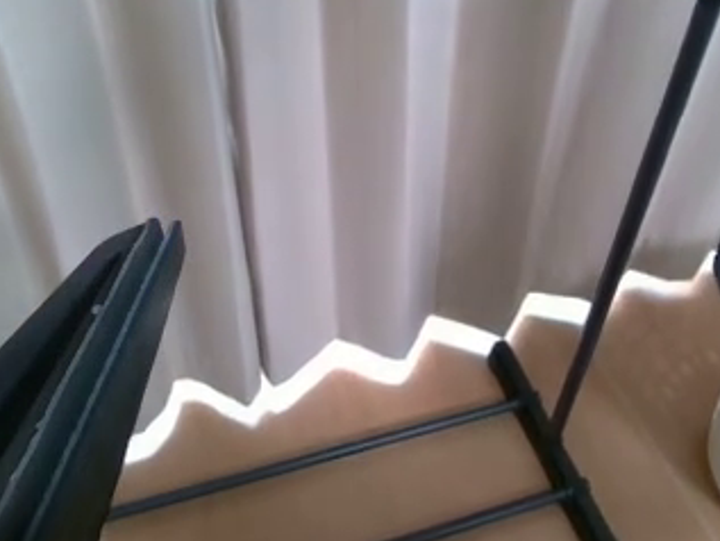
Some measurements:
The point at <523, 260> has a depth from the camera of 115.2 cm.
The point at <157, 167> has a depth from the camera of 88.0 cm.
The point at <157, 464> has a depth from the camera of 114.5 cm.
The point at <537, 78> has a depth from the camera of 92.1 cm.
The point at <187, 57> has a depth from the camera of 76.5 cm.
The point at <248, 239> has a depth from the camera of 95.6 cm.
